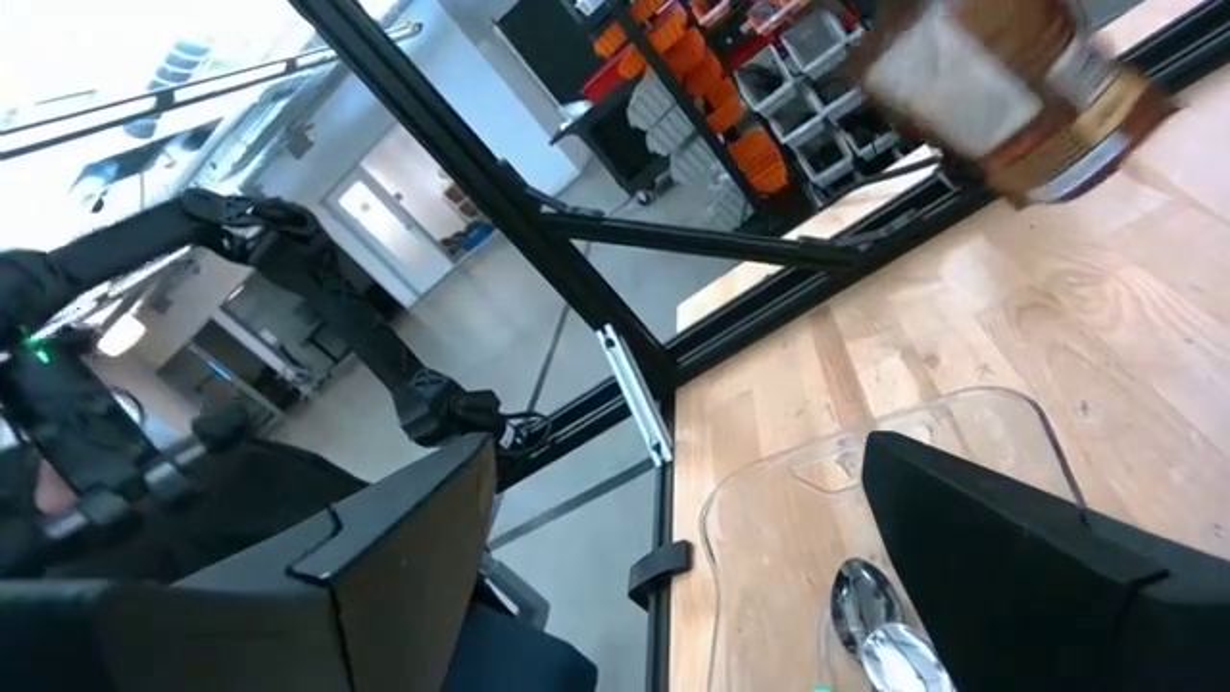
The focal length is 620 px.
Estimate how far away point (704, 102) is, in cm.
260.2
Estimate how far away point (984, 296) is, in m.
0.470
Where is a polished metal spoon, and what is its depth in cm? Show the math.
Location: (865, 604)
Opposite edges: (836, 579), (879, 627)
Apparent size = √((879 − 836)² + (627 − 579)²) = 64 px
Physical size ≈ 3.3 cm
Depth = focal length × physical size ÷ apparent size = 620 × 3.3 ÷ 64 = 32.0 cm
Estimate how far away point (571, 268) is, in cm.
62.0
